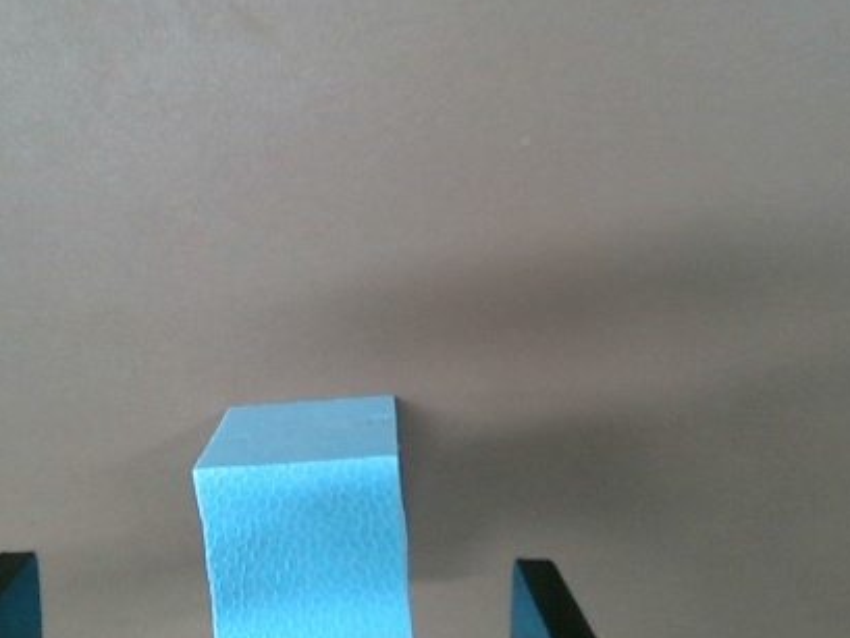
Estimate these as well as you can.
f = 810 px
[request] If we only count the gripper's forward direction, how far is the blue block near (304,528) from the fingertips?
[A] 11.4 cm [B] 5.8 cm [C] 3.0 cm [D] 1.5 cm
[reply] [B]
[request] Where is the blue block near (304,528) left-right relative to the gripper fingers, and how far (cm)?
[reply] 0.3 cm right
